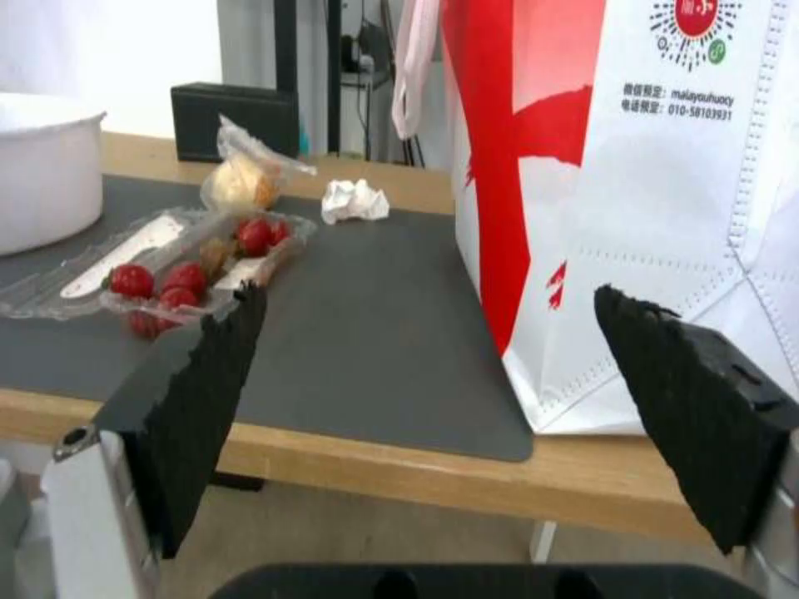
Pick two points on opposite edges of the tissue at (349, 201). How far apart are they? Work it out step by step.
Real span ≈ 8.9 cm
Edges: (322, 202), (387, 200)
Span in pixels = √((387 − 322)² + (202 − 200)²) = 65 px
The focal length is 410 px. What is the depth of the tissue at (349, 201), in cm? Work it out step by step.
Distance = focal length × real span ÷ span in pixels = 410 × 8.9 ÷ 65 = 56.1 cm
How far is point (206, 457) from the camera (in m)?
0.087
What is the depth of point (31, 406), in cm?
26.5
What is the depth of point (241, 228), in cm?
44.0
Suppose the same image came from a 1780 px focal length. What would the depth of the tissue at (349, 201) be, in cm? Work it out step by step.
Distance = focal length × real span ÷ span in pixels = 1780 × 8.9 ÷ 65 = 243.7 cm
